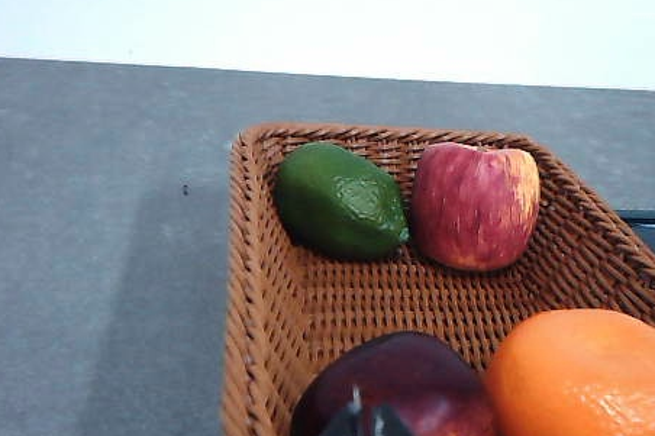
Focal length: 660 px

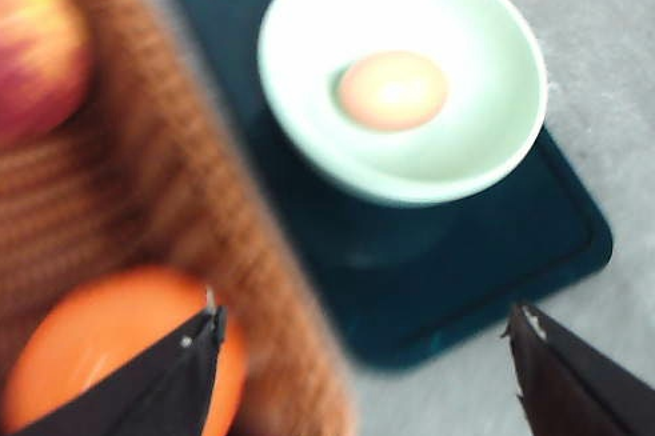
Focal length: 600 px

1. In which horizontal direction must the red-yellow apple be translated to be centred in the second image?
Right.
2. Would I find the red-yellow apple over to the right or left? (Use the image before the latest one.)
Right.
